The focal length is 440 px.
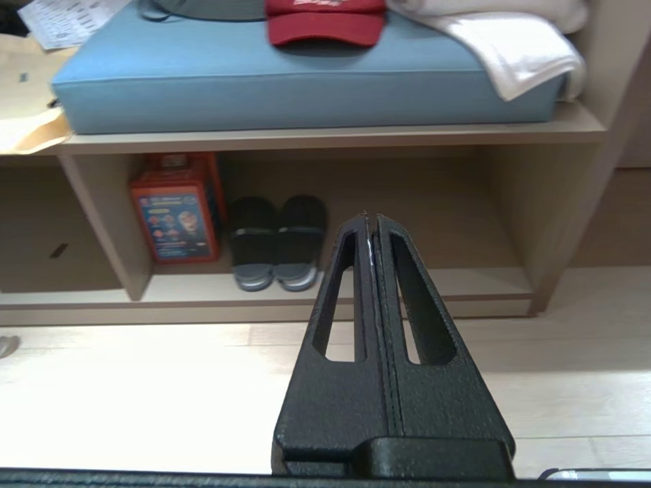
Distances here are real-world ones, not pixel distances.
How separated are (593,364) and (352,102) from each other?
0.67 meters

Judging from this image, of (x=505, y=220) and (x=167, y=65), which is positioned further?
(x=505, y=220)

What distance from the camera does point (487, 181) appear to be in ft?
3.65

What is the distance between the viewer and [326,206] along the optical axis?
3.540ft

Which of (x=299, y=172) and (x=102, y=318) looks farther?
(x=299, y=172)

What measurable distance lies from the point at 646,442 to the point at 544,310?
0.917 ft

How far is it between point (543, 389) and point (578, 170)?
0.40m

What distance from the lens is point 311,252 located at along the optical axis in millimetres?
924

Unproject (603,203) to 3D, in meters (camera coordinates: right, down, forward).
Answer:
(0.737, -0.107, 1.147)

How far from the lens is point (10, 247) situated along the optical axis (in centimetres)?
99.8

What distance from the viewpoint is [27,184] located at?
3.802 ft

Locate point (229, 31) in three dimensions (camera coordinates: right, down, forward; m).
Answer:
(-0.145, -0.323, 0.672)

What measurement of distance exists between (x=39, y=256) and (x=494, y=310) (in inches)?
38.79

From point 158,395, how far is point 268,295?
272mm

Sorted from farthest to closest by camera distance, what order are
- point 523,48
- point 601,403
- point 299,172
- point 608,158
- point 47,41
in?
point 299,172
point 47,41
point 601,403
point 608,158
point 523,48

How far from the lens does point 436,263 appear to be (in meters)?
0.93

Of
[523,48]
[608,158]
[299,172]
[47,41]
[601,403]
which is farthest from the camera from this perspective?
[299,172]

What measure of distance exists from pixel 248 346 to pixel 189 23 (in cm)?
58.7

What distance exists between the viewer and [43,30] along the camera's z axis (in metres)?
0.91

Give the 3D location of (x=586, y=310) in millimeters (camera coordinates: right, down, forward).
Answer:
(553, 141, 919)

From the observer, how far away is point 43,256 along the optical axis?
97.3 cm

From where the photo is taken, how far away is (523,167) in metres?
0.90
